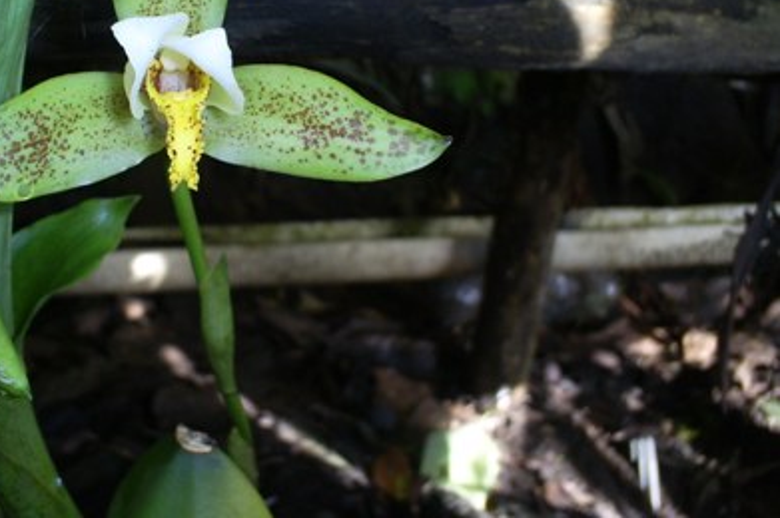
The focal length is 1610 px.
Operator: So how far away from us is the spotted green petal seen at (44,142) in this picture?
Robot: It's about 35.1 centimetres away.
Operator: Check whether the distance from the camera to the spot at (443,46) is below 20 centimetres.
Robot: no
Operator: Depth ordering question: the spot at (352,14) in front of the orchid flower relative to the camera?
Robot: no
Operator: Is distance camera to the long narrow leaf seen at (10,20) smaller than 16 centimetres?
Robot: no
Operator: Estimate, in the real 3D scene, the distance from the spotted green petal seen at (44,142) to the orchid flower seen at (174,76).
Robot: Just about 3.2 centimetres.
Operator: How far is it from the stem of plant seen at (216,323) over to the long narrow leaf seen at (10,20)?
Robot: Close to 8.8 centimetres.
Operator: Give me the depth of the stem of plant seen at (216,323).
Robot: It's about 37.9 centimetres away.
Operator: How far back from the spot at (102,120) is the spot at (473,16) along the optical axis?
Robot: Around 7.1 centimetres deeper.
